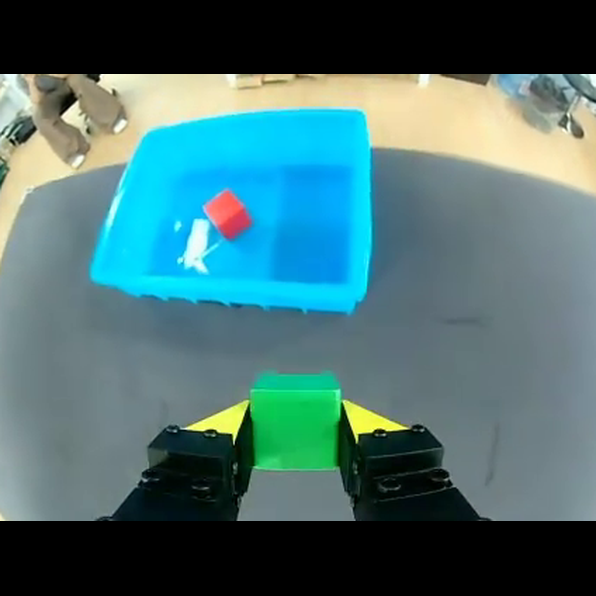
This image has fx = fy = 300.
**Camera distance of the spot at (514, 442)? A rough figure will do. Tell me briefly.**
It's 7 inches away.

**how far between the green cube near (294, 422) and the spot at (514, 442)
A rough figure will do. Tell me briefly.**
Around 9 inches, point to point.

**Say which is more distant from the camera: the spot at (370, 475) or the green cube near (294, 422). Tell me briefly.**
Farther: the green cube near (294, 422)

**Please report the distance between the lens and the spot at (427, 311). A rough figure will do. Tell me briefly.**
Looks like 9 inches.

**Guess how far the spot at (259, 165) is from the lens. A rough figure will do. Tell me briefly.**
The depth is 11 inches.

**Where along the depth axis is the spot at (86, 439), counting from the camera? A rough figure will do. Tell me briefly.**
Somewhere near 10 inches.

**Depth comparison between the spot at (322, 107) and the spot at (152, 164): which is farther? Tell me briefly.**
The spot at (322, 107), I'd say.

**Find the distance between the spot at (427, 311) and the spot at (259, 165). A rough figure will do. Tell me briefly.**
Around 9 inches, point to point.

